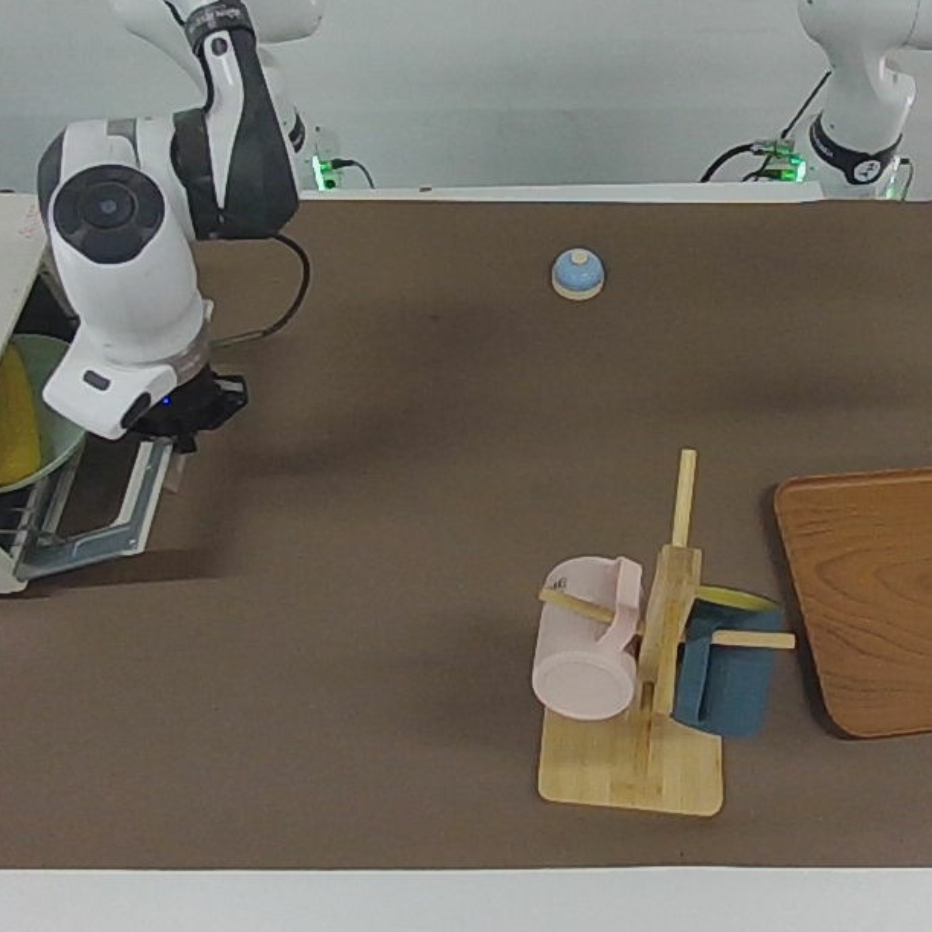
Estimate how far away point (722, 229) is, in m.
1.226
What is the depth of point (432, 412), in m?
1.049
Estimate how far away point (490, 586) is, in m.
0.931
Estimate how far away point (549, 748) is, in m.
0.836
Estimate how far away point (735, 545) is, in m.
0.963
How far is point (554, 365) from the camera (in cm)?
109.1
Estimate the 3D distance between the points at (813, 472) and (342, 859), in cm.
58.9
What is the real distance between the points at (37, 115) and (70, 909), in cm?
157.1
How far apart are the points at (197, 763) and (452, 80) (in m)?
1.356
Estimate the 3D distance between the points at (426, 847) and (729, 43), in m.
1.489
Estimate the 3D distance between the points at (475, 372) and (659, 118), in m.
1.035
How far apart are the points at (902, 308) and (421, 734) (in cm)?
74.3
